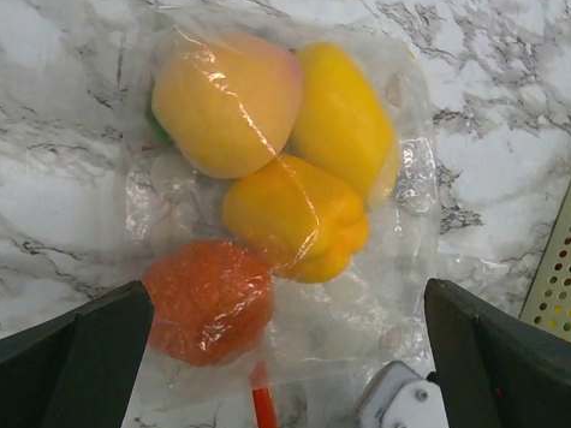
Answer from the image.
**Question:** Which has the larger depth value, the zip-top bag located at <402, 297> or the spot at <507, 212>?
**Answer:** the spot at <507, 212>

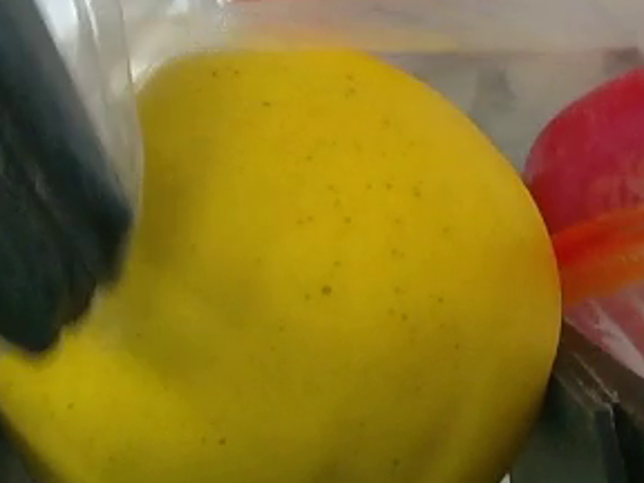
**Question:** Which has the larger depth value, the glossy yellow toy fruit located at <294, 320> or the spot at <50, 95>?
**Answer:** the glossy yellow toy fruit located at <294, 320>

